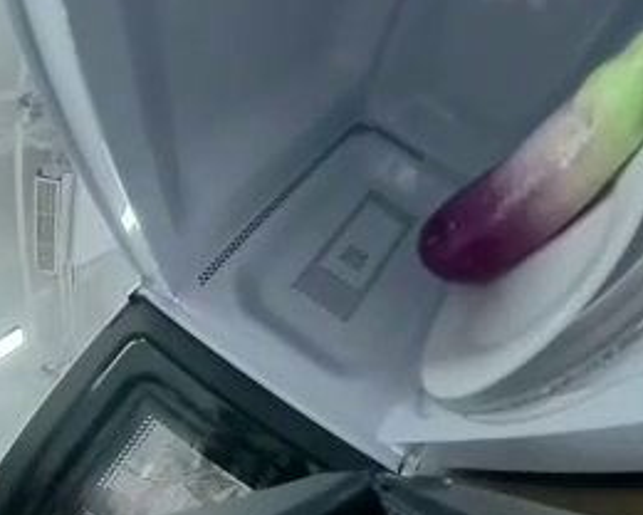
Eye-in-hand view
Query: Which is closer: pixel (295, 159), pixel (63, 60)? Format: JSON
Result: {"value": "pixel (63, 60)"}
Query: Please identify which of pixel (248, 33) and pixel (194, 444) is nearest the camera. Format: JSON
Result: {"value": "pixel (248, 33)"}
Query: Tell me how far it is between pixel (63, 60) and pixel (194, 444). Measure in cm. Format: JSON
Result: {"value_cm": 23.2}
